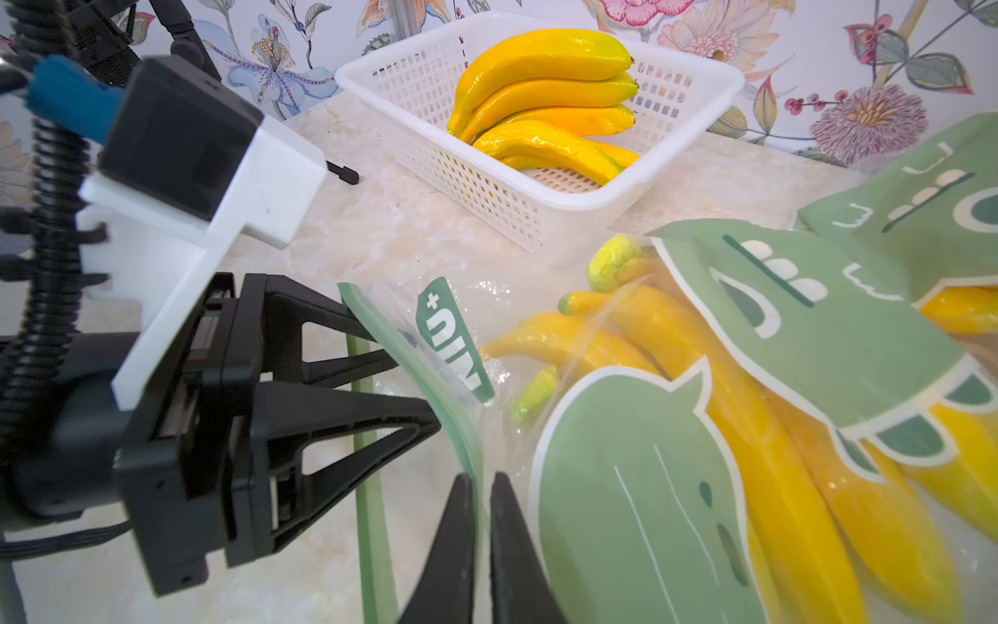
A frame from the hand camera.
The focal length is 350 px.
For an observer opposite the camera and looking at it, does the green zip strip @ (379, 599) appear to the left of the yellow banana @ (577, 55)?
no
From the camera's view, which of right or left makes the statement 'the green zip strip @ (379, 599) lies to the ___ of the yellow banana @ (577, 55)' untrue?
right
